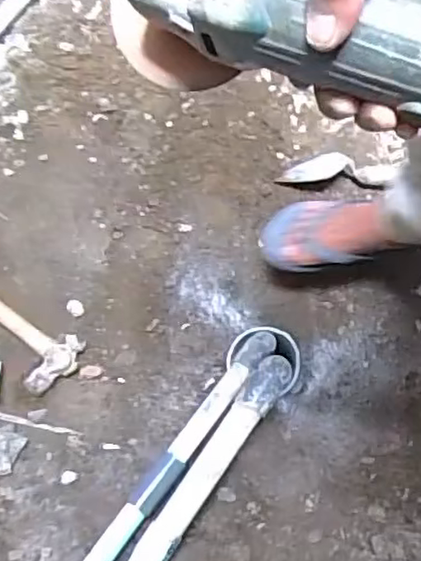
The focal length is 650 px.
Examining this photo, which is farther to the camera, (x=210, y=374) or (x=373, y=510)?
(x=210, y=374)

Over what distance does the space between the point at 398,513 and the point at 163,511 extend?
336mm

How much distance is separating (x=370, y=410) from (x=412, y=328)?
0.487ft

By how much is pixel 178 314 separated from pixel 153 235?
13.8cm

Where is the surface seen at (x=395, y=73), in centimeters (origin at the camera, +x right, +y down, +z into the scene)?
(9.1, -10.1, 32.1)

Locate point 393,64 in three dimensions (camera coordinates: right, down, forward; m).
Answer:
(0.089, -0.105, 0.319)

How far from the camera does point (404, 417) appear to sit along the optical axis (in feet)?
3.105

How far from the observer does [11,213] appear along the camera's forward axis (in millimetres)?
1152

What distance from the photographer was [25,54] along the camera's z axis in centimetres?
126.5

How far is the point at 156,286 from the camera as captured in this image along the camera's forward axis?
42.44 inches

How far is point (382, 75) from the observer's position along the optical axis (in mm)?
325

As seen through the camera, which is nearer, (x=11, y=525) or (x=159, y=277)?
(x=11, y=525)

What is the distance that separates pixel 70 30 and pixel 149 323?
0.590 m

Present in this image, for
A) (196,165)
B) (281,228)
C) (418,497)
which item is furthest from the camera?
(196,165)

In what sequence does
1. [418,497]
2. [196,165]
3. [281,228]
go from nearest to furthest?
[418,497] < [281,228] < [196,165]

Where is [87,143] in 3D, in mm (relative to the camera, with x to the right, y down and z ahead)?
(-213, -236, 1191)

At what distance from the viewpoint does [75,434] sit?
1.023 metres

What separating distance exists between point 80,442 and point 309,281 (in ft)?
1.461

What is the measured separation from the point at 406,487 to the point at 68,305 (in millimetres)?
593

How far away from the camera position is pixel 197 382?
1.045m

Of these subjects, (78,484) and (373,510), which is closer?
(373,510)

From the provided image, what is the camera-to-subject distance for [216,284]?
42.77 inches

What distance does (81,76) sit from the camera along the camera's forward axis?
123.8 cm
